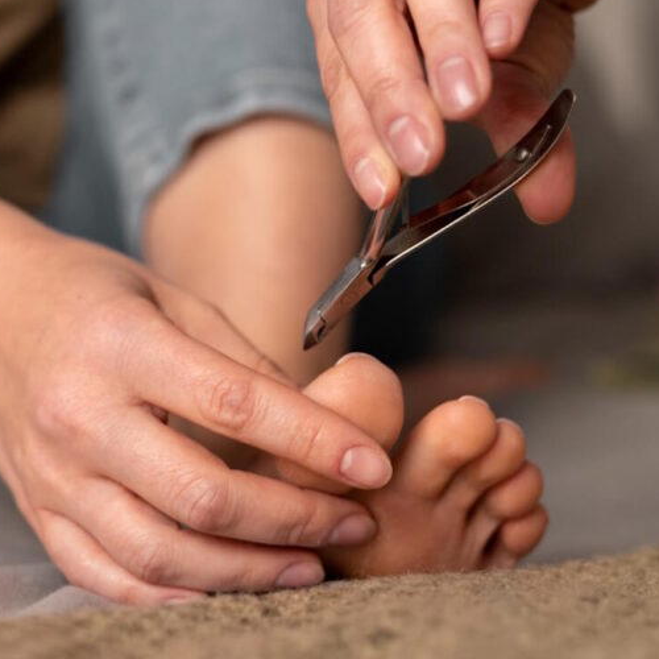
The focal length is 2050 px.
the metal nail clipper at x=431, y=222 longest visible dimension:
10.0 cm
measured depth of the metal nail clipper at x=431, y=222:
59.1 cm
